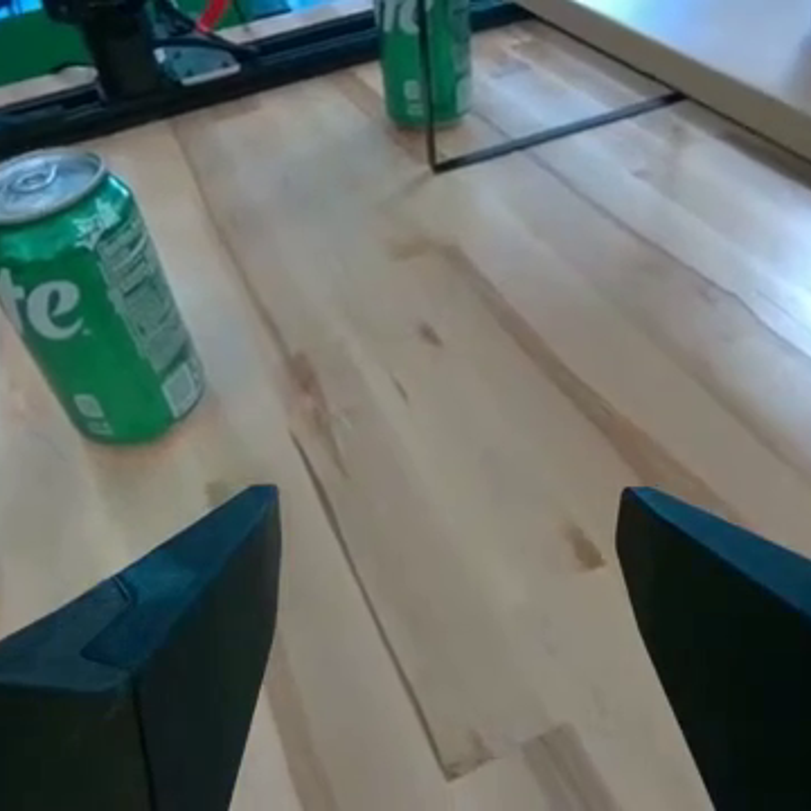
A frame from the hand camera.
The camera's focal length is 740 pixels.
- how far left or right do the fingers have to go to be in line with the green can @ (59, 244)
(in inches) Use signs: + is left.
= 5.3
- In the direction the gripper is pointing, how far off is the green can @ (59, 244) in inches?
= 6.8
- Vertical offset of the green can @ (59, 244) w.r.t. gripper axis, end-effector frame. (in inches) Count down as positive.
= -0.6
